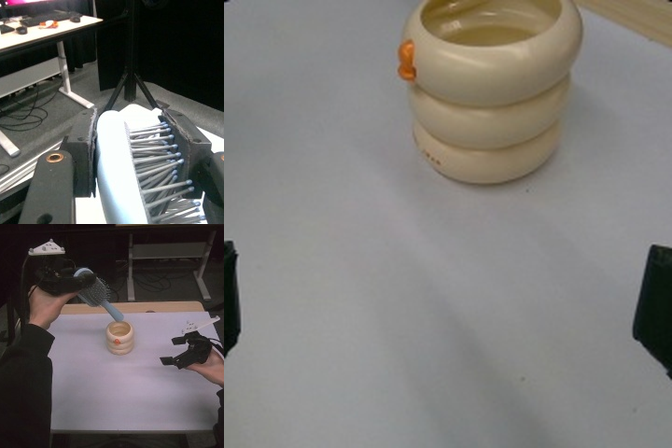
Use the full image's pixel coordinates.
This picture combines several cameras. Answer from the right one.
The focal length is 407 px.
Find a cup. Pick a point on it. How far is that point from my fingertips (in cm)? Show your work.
Where the fingertips would meet: at (426, 255), depth ≈ 11.2 cm
Cup: at (490, 85), depth ≈ 21.0 cm
Forward = object depth - fingertip depth = 21.0 - 11.2 = 9.8 cm
Right of the fingertips ≈ 4.1 cm
Down from the fingertips ≈ -8.1 cm
Total distance = √(forward² + right² + down²) = √(9.8² + 4.1² + (-8.1)²) = 13.4 cm
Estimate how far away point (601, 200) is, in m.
0.259
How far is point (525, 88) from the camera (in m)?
0.212
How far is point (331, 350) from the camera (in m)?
0.229
